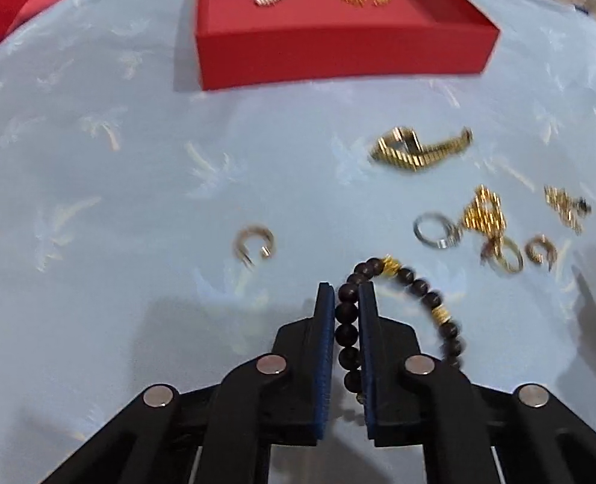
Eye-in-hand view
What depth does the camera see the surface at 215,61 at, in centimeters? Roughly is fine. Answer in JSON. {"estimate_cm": 22}
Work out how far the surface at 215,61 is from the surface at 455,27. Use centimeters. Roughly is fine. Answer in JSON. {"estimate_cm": 18}
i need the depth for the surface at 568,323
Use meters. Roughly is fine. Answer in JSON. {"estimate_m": 0.15}
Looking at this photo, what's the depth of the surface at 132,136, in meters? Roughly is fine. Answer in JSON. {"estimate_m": 0.22}
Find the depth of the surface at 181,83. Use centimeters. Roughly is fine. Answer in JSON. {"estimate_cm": 25}
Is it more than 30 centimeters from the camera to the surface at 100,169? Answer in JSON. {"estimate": false}
